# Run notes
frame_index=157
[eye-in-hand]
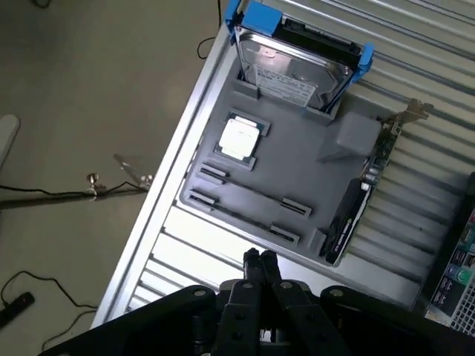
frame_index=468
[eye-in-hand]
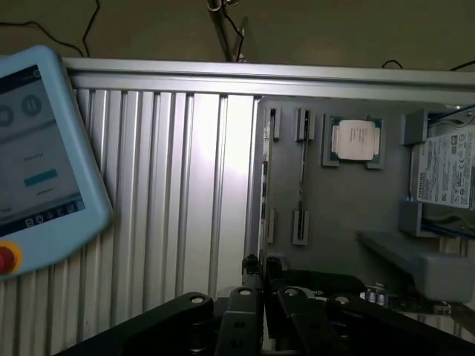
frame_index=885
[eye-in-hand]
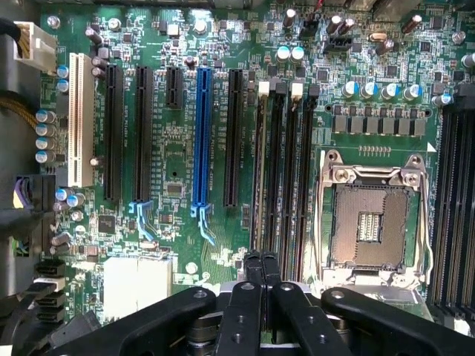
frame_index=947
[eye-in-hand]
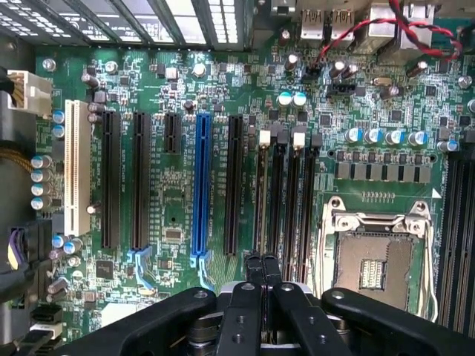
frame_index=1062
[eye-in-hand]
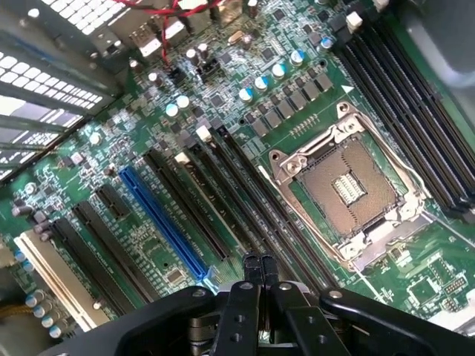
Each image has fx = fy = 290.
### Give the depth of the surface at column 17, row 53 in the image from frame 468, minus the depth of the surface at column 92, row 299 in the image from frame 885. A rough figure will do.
0.10 m.

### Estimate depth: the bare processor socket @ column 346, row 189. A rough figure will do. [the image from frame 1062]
~0.20 m.

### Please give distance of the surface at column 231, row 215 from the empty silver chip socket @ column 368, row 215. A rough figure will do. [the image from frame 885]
~0.09 m.

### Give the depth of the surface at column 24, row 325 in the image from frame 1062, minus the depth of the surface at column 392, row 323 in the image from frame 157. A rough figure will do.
0.11 m.

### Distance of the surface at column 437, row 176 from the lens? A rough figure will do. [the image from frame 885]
~0.20 m.

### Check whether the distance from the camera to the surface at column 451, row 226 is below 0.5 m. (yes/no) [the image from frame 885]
Yes.

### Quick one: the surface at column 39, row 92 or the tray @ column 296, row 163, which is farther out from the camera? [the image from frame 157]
The surface at column 39, row 92.

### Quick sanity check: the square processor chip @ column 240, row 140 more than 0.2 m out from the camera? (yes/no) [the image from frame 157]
Yes.

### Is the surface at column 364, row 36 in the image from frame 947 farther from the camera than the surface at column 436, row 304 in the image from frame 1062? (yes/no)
No.

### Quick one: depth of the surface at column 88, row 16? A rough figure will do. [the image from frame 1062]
~0.15 m.

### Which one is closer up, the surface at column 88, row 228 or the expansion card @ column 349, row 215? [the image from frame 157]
The expansion card @ column 349, row 215.

